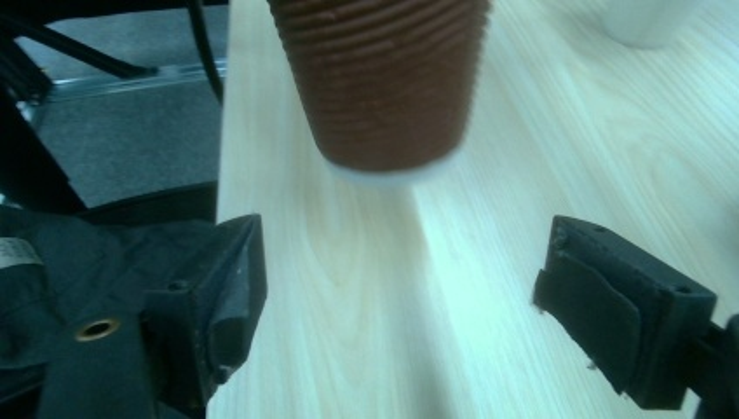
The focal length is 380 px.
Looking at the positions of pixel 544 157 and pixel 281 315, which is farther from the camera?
pixel 544 157

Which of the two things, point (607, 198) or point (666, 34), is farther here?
point (666, 34)

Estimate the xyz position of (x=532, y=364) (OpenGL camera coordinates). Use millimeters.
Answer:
(70, -66, -162)

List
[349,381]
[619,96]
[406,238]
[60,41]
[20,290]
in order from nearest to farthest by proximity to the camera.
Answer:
[349,381], [406,238], [619,96], [20,290], [60,41]

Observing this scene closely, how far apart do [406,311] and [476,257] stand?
0.148 feet

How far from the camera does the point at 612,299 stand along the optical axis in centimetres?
7.3

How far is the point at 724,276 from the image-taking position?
180mm

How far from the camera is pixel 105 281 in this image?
0.285 m

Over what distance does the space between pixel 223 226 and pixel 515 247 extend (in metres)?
0.150

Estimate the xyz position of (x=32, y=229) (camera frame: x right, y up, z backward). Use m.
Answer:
(-0.290, -0.018, -0.324)

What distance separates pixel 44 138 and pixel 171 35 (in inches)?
20.21

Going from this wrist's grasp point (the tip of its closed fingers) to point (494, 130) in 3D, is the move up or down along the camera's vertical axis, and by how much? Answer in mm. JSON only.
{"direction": "up", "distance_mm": 56}

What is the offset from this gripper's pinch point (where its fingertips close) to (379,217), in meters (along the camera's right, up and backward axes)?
(-0.003, 0.002, -0.092)

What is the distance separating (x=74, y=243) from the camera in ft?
1.017

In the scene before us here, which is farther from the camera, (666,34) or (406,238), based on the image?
(666,34)

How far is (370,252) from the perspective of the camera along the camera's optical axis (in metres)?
0.193

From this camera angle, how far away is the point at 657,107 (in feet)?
0.793

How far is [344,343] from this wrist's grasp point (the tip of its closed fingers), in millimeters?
81

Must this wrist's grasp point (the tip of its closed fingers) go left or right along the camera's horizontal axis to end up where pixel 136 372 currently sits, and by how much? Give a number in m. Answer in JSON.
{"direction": "left", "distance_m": 0.041}

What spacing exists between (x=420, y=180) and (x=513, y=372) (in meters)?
0.107

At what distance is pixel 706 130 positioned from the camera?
23.0 cm

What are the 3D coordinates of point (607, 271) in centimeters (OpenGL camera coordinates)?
(4.8, -1.3, -7.6)

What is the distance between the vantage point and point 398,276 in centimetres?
18.6

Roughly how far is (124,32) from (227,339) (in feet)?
5.262

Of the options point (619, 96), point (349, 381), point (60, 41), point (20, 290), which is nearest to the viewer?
point (349, 381)

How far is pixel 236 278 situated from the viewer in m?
0.078

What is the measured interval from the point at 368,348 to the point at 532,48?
244 millimetres
